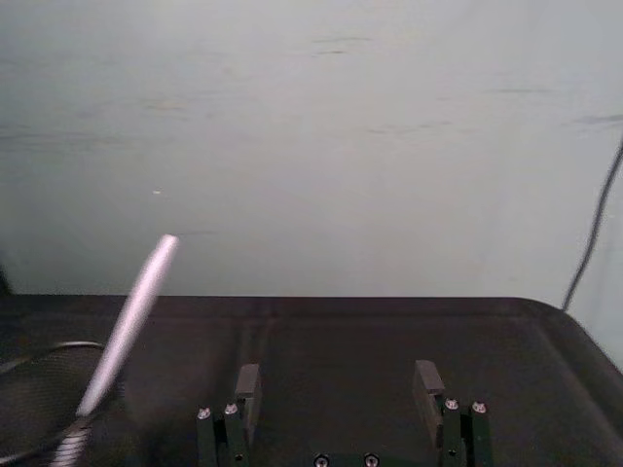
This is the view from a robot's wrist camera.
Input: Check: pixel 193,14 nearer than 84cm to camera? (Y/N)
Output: Y.
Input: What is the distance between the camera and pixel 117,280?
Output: 85.6cm.
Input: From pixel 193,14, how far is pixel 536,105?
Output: 58.1cm.
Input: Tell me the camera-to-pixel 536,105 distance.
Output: 62.7cm.
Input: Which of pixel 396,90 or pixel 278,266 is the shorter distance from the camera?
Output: Pixel 396,90.
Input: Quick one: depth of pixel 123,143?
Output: 71.9cm.
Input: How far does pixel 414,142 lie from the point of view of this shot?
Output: 67.0cm.
